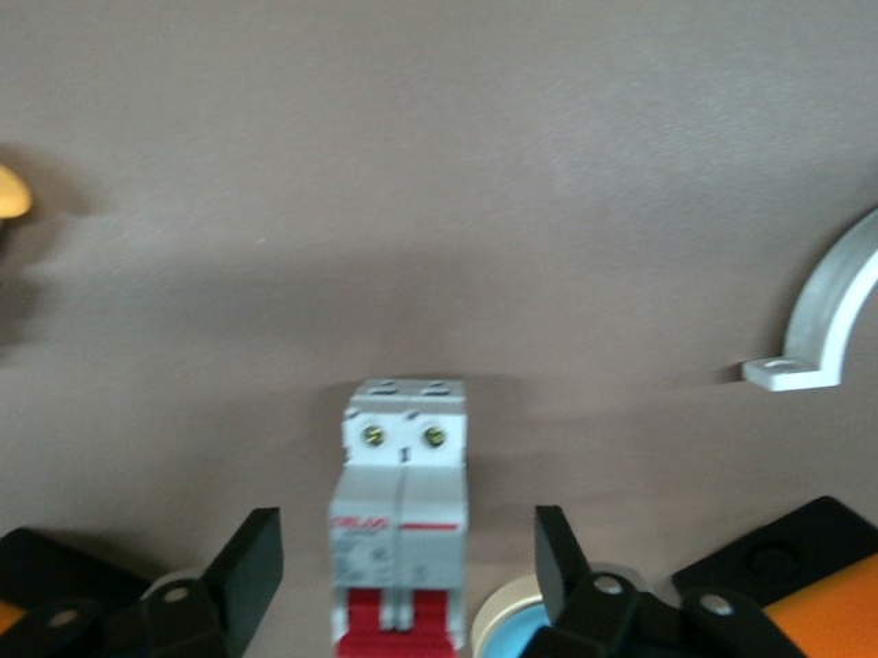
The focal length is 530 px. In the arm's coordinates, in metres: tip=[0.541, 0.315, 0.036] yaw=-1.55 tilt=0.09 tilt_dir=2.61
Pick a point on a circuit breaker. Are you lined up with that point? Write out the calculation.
Circuit breaker: pixel (401, 535)
Going straight down, the gripper lands at: (407, 524)
Gap right in the image ≈ 0.000 m
Gap up in the image ≈ 0.011 m (as if seen from straight overhead; perspective puts the point's pixel below the landing spot)
Image right, in the arm's axes = (cos(yaw), sin(yaw)) = (cos(-1.55), sin(-1.55)) = (0.021, -1.000)
Image up, in the arm's axes = (-sin(yaw), cos(yaw)) = (1.000, 0.021)
Move = gap right × image right + gap up × image up = 0.000 × (0.021, -1.000) + 0.011 × (1.000, 0.021) = (0.011, 0.000) m
New position = tip + move = (0.541, 0.315) + (0.011, 0.000) = (0.552, 0.315) m
Distance to move = √(0.011² + 0.000²) = 0.011 m
Lined up (within 0.02 m)? 0.011 < 0.02, so yes
